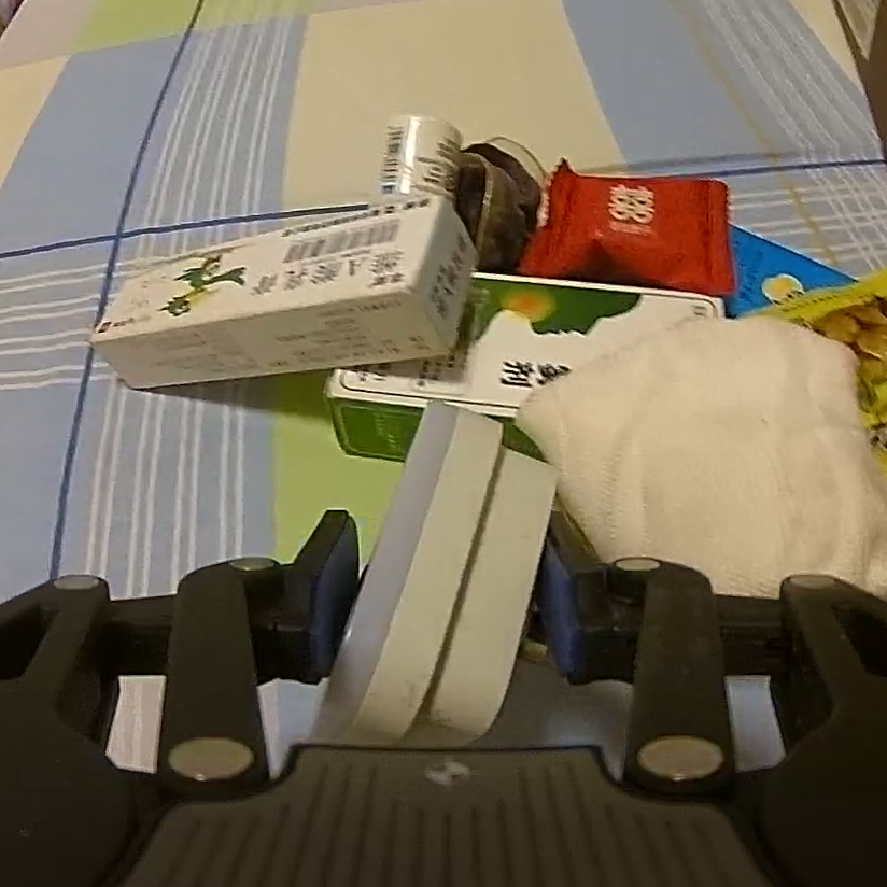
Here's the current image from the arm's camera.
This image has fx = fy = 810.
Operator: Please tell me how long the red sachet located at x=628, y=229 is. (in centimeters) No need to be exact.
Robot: 6 cm or so.
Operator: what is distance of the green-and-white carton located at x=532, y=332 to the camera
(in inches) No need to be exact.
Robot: Roughly 9 in from the viewpoint.
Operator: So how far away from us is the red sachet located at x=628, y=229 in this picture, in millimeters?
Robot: I'd say 251 mm.
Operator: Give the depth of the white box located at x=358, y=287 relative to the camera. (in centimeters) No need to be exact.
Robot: It's 21 cm away.
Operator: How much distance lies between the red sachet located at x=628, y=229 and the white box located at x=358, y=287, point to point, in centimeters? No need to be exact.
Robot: ~9 cm
